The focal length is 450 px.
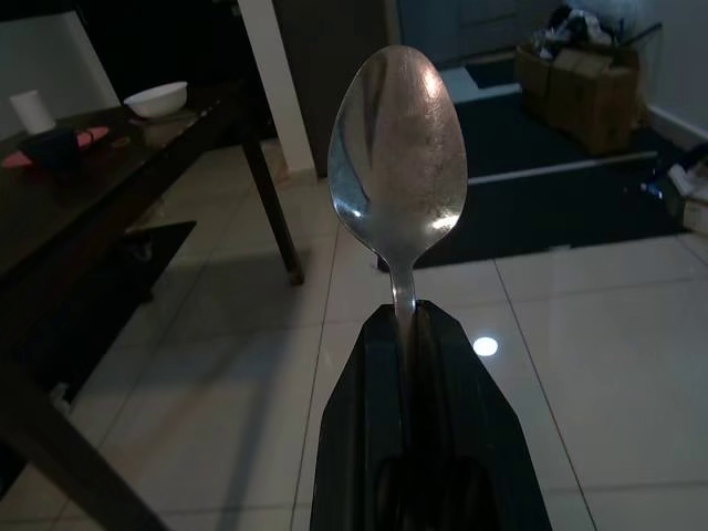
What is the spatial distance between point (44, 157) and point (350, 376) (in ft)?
3.000

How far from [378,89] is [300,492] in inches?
38.55

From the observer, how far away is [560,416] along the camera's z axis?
0.968 m

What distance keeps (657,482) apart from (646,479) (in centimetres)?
1.7

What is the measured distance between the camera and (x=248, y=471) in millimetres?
999

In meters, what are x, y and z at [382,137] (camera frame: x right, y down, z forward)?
(0.007, -0.033, 0.120)

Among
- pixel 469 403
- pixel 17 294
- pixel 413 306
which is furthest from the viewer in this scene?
pixel 17 294

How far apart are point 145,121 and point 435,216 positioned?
1069mm

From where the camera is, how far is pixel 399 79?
0.119 metres

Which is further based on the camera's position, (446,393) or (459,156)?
(459,156)

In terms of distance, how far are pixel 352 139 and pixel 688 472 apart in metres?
1.040

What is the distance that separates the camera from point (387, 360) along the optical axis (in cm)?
8.3

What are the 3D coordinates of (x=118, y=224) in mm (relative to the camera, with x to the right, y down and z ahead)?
(-352, -55, 669)

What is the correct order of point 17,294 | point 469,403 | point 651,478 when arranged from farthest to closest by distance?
point 651,478 > point 17,294 > point 469,403

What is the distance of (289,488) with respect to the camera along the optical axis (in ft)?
3.109

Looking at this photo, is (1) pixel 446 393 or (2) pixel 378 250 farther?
(2) pixel 378 250

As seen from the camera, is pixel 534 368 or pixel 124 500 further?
pixel 534 368

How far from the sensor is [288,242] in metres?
1.502

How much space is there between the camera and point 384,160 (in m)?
0.120

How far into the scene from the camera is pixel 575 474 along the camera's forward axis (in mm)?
873

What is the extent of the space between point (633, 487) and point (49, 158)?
3.993 ft

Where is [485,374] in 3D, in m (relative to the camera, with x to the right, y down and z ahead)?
(0.023, 0.020, 0.078)

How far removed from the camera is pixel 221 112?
105.2 cm
